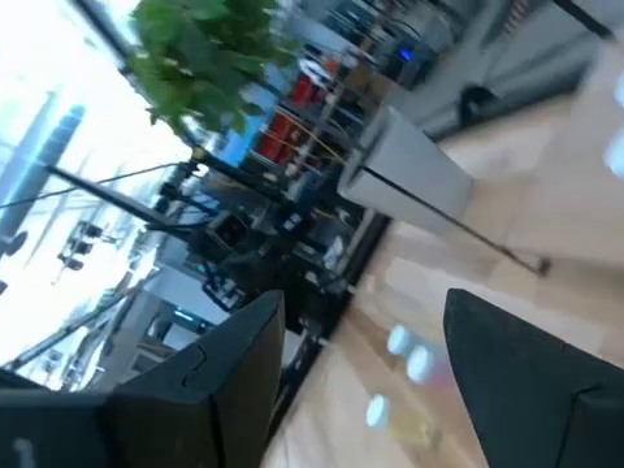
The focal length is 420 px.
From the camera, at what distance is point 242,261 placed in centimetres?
58.9

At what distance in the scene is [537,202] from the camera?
0.314 m

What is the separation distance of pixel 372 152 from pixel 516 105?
0.192m

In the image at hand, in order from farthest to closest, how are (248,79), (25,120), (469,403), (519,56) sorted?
(25,120)
(519,56)
(248,79)
(469,403)

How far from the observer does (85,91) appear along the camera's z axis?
4.150m

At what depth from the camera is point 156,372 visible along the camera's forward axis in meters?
0.065

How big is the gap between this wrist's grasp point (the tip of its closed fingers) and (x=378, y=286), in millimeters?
583

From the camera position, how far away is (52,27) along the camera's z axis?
357.2cm

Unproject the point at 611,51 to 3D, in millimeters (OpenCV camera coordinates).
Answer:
(234, -143, 320)

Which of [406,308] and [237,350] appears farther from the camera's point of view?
[406,308]

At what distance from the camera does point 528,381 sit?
0.223 ft

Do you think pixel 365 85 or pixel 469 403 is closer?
pixel 469 403

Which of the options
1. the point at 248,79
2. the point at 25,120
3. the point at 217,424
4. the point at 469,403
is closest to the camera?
the point at 217,424

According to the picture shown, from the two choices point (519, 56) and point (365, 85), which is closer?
point (519, 56)

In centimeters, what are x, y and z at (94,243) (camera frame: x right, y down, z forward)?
(-208.2, 9.4, 410.5)

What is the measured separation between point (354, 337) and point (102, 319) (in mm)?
4053

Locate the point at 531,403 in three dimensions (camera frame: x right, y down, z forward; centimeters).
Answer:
(3.6, 2.8, 6.7)

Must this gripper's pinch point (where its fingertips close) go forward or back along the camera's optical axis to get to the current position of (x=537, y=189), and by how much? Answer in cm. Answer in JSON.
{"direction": "forward", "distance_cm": 21.4}

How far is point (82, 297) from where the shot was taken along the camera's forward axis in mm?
4071

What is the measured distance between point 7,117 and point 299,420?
4150mm

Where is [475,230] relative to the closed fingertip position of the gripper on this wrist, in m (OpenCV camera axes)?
(0.174, -0.023, 0.371)

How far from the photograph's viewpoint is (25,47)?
3.474 m

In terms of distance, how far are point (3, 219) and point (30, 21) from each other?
5.531ft

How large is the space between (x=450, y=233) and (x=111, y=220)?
4.175 meters

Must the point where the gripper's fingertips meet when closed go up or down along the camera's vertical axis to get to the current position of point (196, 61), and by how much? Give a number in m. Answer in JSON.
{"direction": "up", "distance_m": 0.214}

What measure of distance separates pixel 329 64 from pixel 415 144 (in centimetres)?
366.6

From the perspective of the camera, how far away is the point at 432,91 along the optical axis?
3.573m
